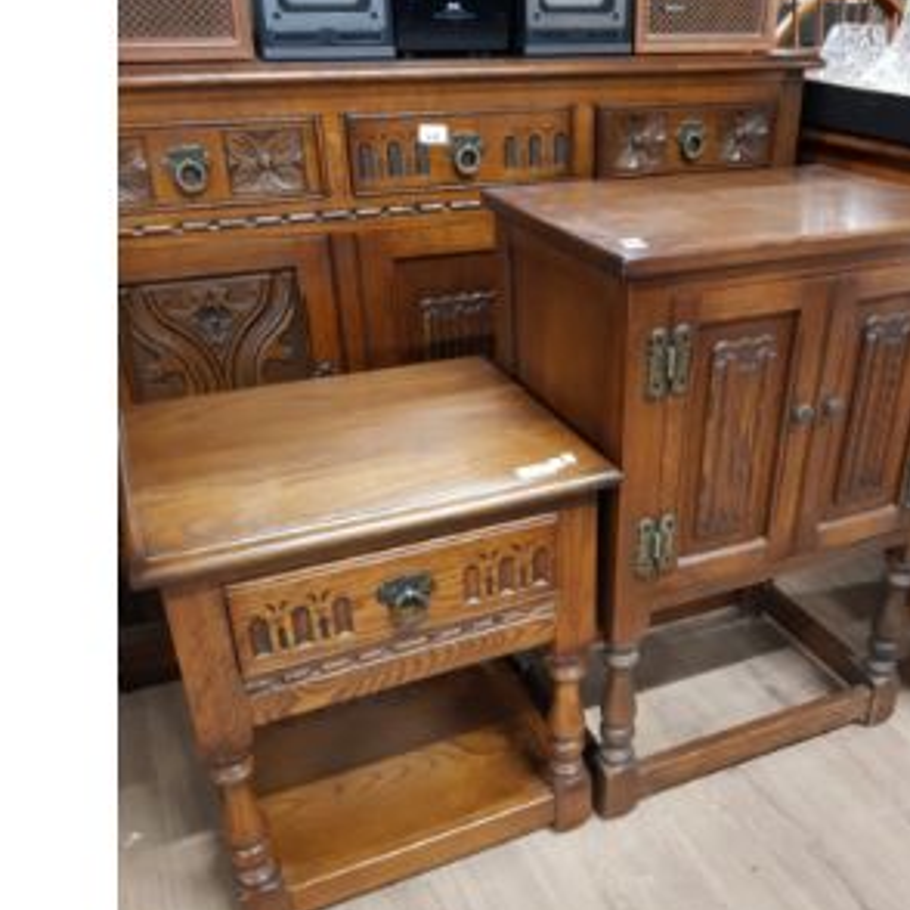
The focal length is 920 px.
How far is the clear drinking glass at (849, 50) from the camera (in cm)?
189.4
